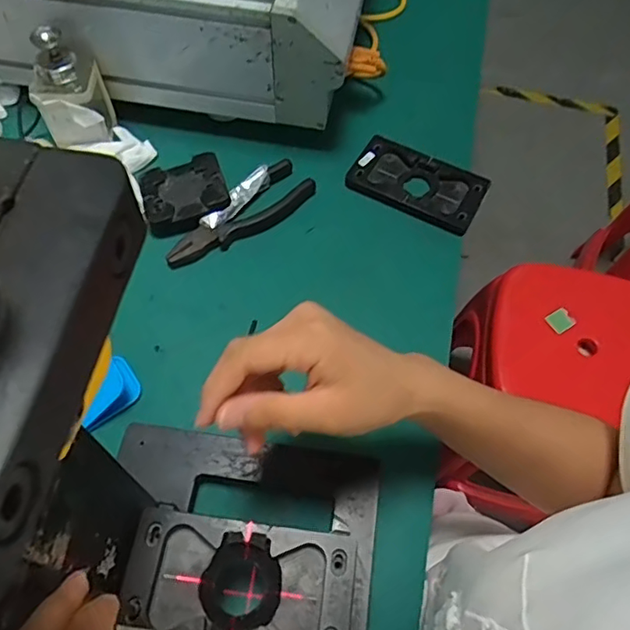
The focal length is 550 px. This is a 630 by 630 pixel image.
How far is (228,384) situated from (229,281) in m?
0.238

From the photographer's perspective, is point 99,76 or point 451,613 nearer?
point 451,613

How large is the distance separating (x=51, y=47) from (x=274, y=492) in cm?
42.0

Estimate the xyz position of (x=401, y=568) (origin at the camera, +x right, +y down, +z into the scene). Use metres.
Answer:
(0.060, 0.176, 0.381)

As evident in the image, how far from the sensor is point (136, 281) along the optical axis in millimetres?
481

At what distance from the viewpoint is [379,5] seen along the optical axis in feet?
2.270

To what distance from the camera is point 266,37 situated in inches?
18.40

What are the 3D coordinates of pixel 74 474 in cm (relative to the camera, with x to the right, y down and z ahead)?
(-10.6, 7.0, 24.2)

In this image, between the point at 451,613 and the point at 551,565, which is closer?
the point at 551,565

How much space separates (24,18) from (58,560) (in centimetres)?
49.1

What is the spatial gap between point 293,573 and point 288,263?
272 millimetres

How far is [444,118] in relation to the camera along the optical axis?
642mm

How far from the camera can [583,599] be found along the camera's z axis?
22.2 cm

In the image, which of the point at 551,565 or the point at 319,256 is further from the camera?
the point at 319,256

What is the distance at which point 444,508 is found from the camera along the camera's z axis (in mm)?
568

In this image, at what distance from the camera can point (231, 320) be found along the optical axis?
1.579ft

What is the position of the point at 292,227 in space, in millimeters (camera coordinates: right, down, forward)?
(-21, -83, 522)

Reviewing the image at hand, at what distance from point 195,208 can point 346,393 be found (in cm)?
29.8

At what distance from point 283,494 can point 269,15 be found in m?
0.377

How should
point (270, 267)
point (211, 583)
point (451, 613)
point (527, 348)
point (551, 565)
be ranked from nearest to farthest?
point (551, 565) < point (451, 613) < point (211, 583) < point (270, 267) < point (527, 348)

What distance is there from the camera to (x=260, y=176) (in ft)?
1.742

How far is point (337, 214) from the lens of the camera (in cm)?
52.6

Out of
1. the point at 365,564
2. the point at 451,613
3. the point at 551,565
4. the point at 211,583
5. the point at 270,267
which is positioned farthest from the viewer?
the point at 270,267
